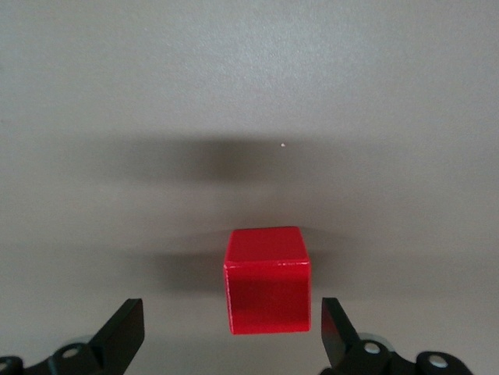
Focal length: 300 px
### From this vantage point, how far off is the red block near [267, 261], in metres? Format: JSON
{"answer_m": 0.173}

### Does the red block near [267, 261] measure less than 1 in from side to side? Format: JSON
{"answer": false}

